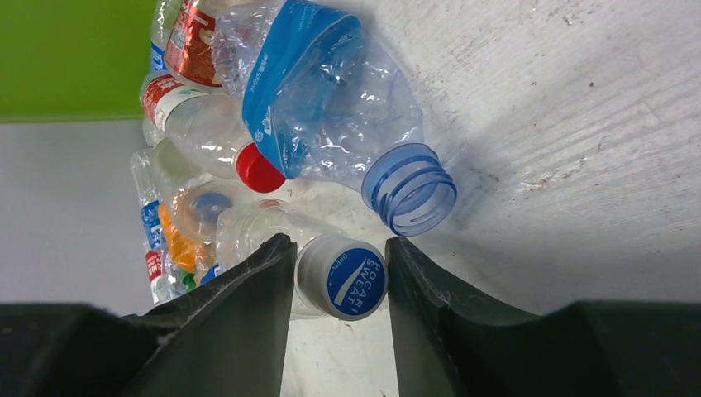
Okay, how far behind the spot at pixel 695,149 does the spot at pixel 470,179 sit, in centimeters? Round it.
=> 5cm
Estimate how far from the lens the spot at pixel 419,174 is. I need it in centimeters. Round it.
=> 13cm
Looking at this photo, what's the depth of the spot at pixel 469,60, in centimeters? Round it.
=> 13cm
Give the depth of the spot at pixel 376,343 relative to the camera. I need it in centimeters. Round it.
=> 20cm
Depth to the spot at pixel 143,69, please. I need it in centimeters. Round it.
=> 44cm
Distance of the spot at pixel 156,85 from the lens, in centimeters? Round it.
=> 32cm
